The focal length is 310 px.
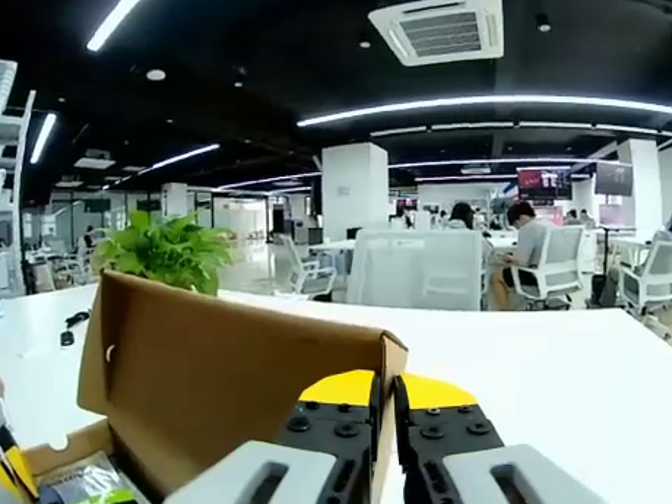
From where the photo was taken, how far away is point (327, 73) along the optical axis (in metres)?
2.84

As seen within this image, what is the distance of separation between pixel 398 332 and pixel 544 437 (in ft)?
1.60

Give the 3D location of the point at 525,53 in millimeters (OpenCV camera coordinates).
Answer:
(1752, -1905, 2066)

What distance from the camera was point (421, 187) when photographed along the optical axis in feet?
16.72

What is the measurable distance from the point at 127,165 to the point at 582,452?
6.70 m

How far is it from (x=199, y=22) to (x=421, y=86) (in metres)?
2.47

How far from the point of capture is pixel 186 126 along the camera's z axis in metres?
3.76

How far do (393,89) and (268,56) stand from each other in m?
1.52

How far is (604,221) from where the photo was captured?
7.699 feet

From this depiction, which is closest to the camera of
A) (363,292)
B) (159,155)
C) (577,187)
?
(363,292)

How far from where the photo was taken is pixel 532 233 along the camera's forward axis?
205.1 cm

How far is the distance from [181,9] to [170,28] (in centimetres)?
27.5

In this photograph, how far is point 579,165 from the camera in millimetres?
4150

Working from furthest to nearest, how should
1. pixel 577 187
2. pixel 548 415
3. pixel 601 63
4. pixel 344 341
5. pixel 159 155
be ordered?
pixel 159 155, pixel 577 187, pixel 601 63, pixel 548 415, pixel 344 341

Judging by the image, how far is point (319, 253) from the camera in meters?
3.88

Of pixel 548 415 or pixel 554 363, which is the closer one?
pixel 548 415

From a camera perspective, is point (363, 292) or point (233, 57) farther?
point (233, 57)

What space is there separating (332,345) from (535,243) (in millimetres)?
2437

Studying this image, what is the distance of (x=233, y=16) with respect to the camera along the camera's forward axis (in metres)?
1.79

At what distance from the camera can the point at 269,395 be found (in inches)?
6.32

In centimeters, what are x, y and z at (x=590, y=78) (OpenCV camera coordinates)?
(281.0, -195.5, 213.5)

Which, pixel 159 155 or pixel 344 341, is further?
pixel 159 155

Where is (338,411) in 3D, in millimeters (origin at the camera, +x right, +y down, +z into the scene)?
(-1, 47, 82)
